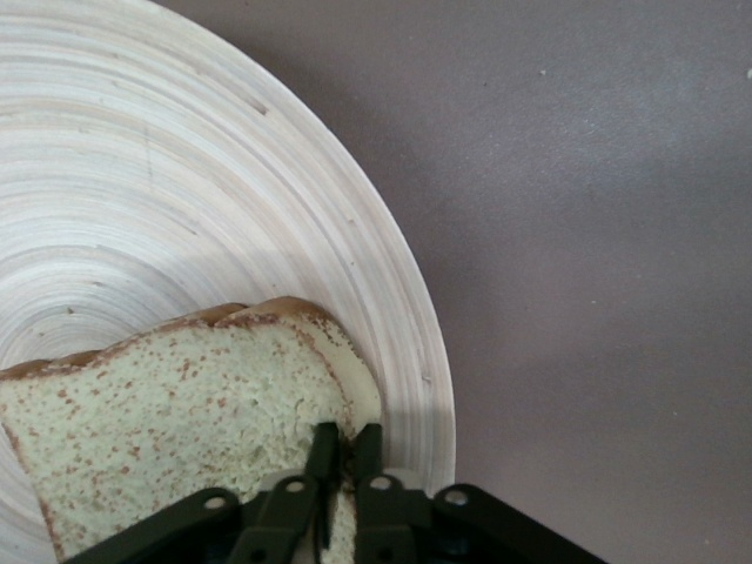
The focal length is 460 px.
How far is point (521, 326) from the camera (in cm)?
18.5
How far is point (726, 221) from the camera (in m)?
0.175
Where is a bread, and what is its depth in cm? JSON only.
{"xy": [213, 398], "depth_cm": 14.8}
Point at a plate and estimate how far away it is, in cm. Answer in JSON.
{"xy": [173, 187], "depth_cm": 16.4}
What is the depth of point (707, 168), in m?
0.173
